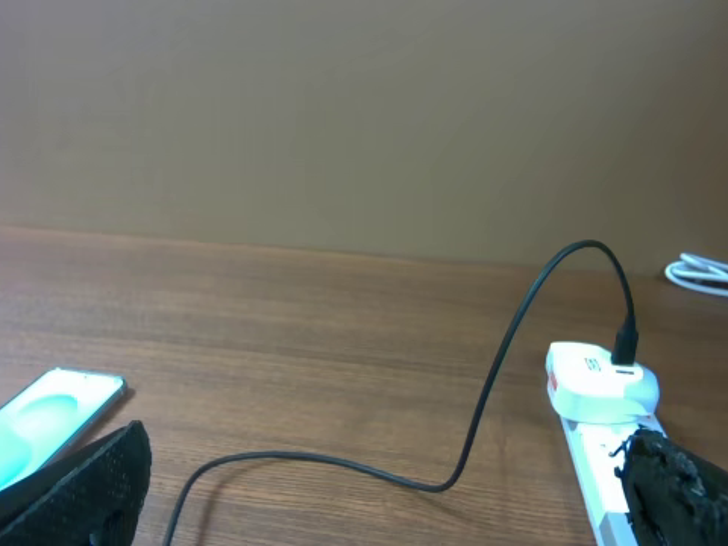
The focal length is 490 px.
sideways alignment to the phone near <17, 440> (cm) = left 24.5
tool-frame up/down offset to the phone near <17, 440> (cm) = down 16.3
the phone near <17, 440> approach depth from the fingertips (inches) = 6.8
